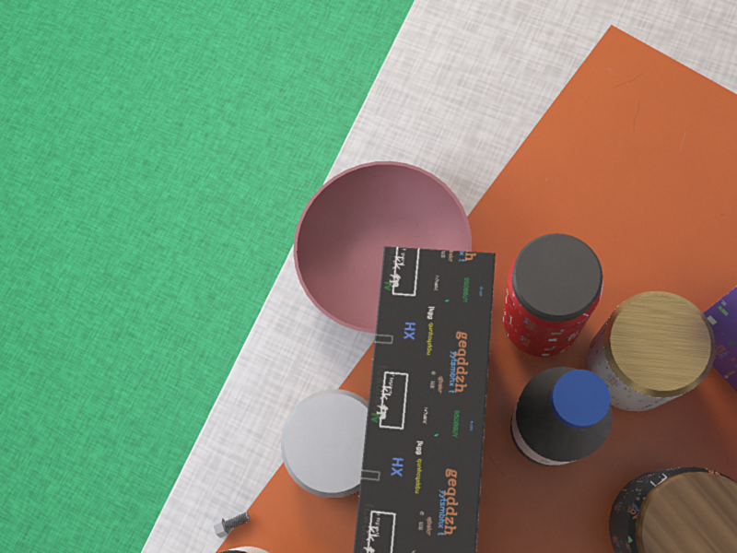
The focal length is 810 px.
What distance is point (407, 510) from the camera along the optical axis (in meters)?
0.389

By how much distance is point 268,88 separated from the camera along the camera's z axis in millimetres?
1493

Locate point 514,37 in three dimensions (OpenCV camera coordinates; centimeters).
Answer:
(13.4, -22.0, 74.8)

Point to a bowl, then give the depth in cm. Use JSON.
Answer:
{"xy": [362, 229], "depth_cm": 71.6}

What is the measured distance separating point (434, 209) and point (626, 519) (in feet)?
0.959

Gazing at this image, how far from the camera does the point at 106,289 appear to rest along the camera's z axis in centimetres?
143.6

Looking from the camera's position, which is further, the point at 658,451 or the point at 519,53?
the point at 519,53

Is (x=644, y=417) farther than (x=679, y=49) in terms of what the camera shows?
No

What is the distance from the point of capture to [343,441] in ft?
2.103

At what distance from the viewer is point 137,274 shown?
1435 millimetres

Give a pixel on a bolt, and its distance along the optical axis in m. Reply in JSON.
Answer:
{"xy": [228, 524], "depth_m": 0.661}

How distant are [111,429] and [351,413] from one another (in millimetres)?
851

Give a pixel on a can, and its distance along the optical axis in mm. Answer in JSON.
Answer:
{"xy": [326, 442], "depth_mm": 642}

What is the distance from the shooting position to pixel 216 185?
4.783ft

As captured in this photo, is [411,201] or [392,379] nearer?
[392,379]

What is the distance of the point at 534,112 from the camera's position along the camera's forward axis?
0.726 metres

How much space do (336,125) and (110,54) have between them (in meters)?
0.476

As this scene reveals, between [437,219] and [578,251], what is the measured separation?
7.26 inches

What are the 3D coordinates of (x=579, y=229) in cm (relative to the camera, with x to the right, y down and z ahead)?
(18.1, -4.0, 69.4)

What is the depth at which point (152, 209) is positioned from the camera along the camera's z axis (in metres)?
1.463
